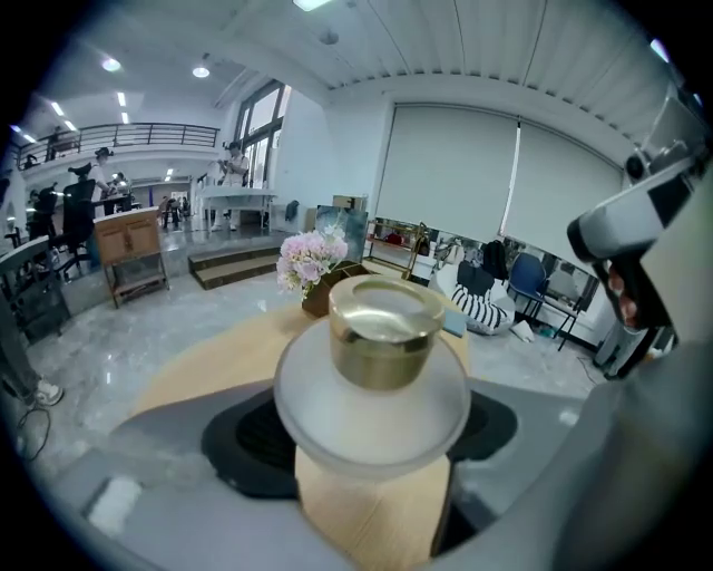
Comparing the point at (303,271) with the point at (287,185), the object at greater depth is the point at (287,185).
The depth of the point at (437,274) is 5.2 feet.
From the viewpoint of this photo, the point at (277,142) is 9.3 feet away.
The camera sees the point at (254,297) at a depth of 4.1 feet.
Out of the point at (407,242) and the point at (324,239), the one further from the camera is the point at (407,242).
The direct distance between the point at (407,242) and the point at (254,297) works out to 6.4 feet.
